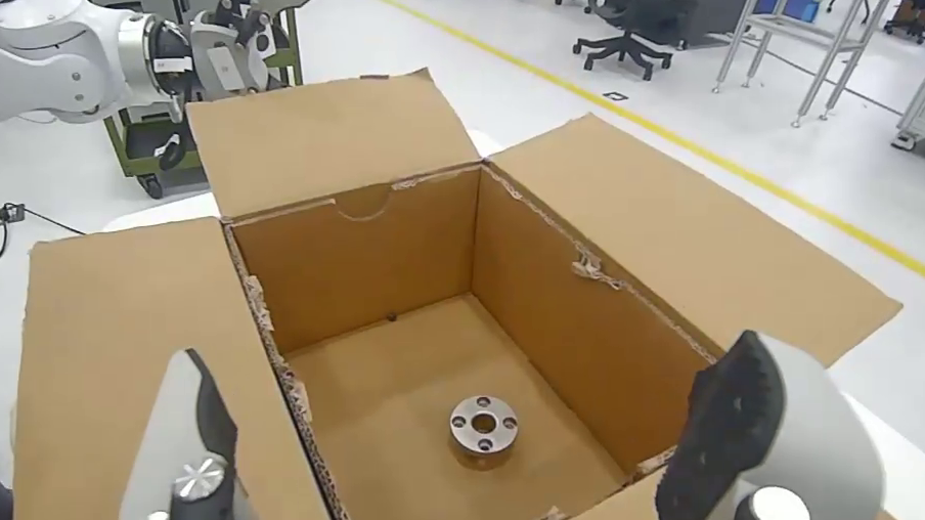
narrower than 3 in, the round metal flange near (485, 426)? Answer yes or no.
yes
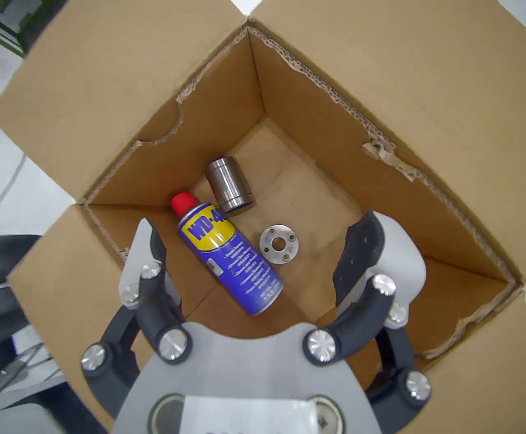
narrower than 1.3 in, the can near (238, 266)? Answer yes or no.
no
